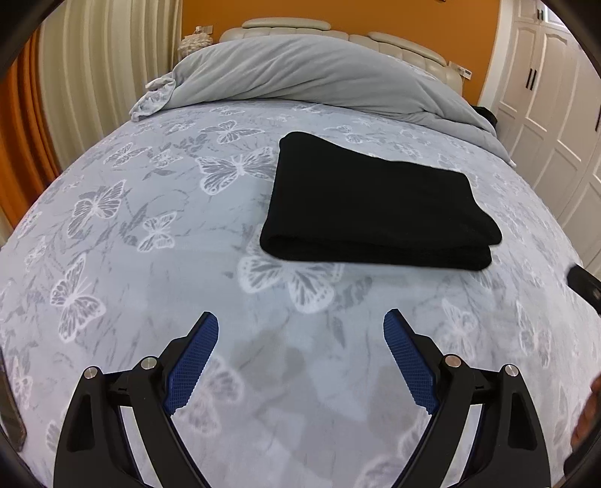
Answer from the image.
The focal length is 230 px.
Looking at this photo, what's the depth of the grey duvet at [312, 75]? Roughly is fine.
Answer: Approximately 589 mm.
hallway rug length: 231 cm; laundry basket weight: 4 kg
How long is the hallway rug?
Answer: The hallway rug is 231 cm long.
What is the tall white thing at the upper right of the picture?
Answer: It is a white wardrobe with panelled doors and dark handles.
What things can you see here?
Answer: A bed with a patterned sheet, a folded black cloth item, a bunched-up grey cover, curtains, a white wardrobe and black gripper fingers with blue pads.
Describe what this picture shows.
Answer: A two-fingered gripper is held over a bed in a bedroom with an orange wall, facing a folded piece of black fabric.
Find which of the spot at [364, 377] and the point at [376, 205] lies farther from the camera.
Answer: I think the point at [376, 205].
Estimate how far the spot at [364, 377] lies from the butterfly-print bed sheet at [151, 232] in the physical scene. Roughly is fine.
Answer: My estimate is 279 mm.
